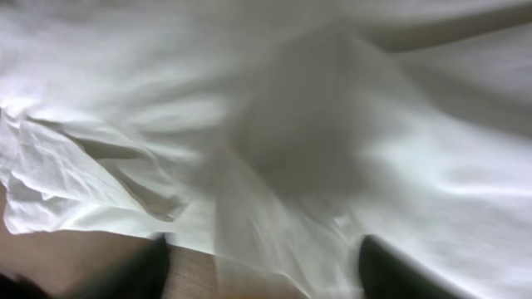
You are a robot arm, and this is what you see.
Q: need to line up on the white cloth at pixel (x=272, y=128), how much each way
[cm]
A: right by 0.5 cm; up by 1.0 cm
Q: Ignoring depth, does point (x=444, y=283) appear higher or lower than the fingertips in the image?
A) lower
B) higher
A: A)
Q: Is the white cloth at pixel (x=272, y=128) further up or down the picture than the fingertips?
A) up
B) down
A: A)
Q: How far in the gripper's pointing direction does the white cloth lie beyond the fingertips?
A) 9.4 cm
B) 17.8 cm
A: A)
